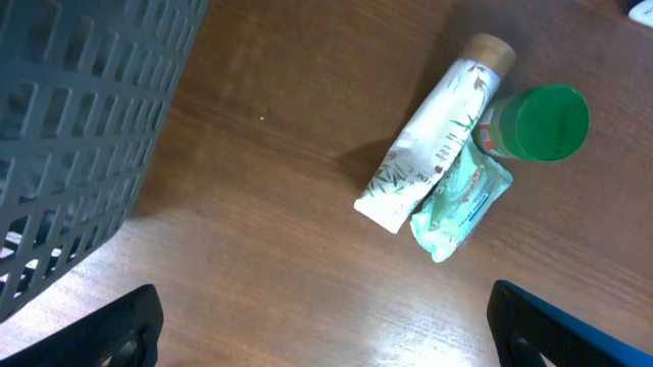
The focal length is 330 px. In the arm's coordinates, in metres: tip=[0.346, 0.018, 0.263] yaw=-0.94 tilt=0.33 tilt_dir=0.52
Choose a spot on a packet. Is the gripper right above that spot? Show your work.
Packet: at (476, 179)
Where the gripper would land: (317, 183)
Error right in the picture: about 0.156 m
Error up in the picture: about 0.010 m
Picture right, in the arm's axes = (cos(yaw), sin(yaw)) = (cos(-0.94), sin(-0.94)) = (0.590, -0.808)
Picture up, in the arm's axes = (-sin(yaw), cos(yaw)) = (0.808, 0.590)
Move = error right * picture right + error up * picture up = 0.156 * (0.590, -0.808) + 0.010 * (0.808, 0.590) = (0.100, -0.120) m
New position = tip + move = (0.346, 0.018) + (0.100, -0.120) = (0.446, -0.102) m
Length of the move = sqrt(0.100^2 + (-0.120)^2) = 0.156 m
Lined up (within 0.02 m)? 0.156 >= 0.02, so no
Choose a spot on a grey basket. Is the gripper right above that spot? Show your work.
Grey basket: at (94, 52)
Where the gripper would land: (317, 183)
Error right in the picture: about -0.122 m
Error up in the picture: about 0.093 m
Picture right, in the arm's axes = (cos(yaw), sin(yaw)) = (cos(-0.94), sin(-0.94)) = (0.590, -0.808)
Picture up, in the arm's axes = (-sin(yaw), cos(yaw)) = (0.808, 0.590)
Move = error right * picture right + error up * picture up = -0.122 * (0.590, -0.808) + 0.093 * (0.808, 0.590) = (0.003, 0.153) m
New position = tip + move = (0.346, 0.018) + (0.003, 0.153) = (0.349, 0.171) m
Length of the move = sqrt(0.003^2 + 0.153^2) = 0.153 m
Lined up (within 0.02 m)? 0.153 >= 0.02, so no
